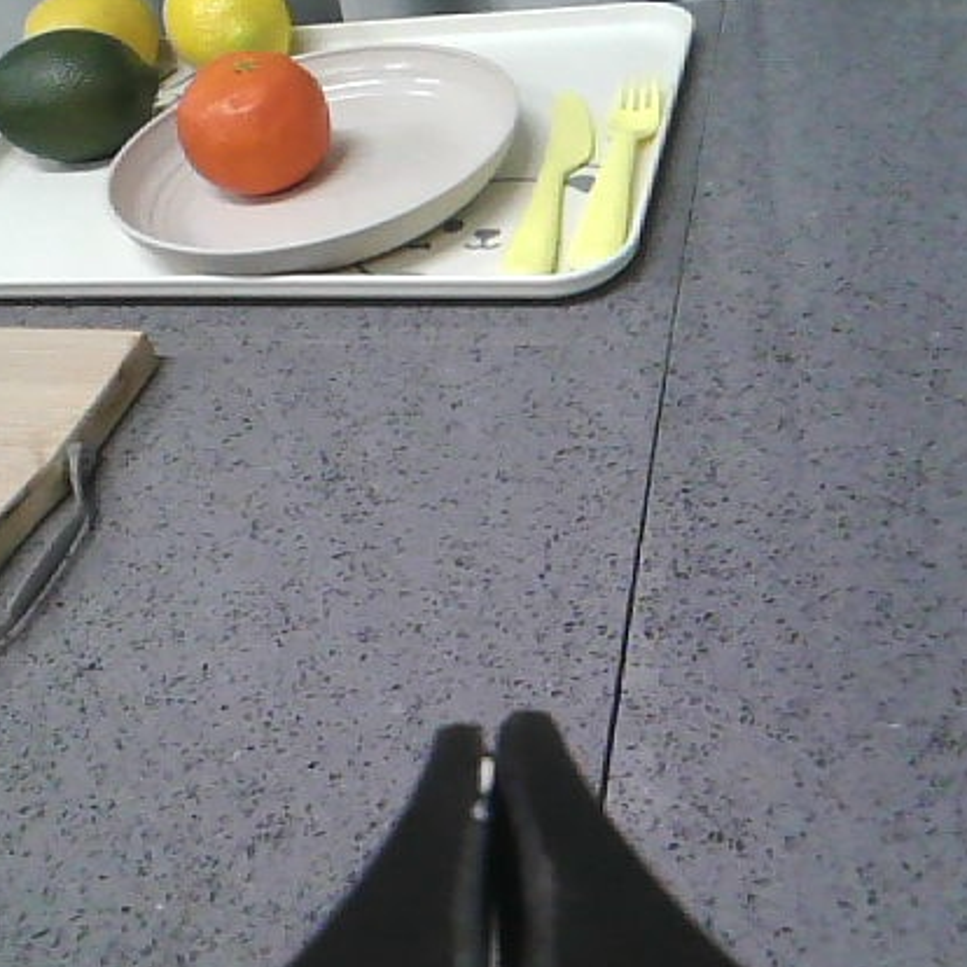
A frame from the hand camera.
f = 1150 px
- Calculate the distance from the plate at pixel (419,110) to the yellow-green knife at pixel (571,145). Give it in m.
- 0.105 m.
- Which one is closer up, the orange at pixel (253,110) or the plate at pixel (419,110)?
- The orange.
- What is the distance between the camera and the tray at pixel (15,225), in m?
- 0.586 m.
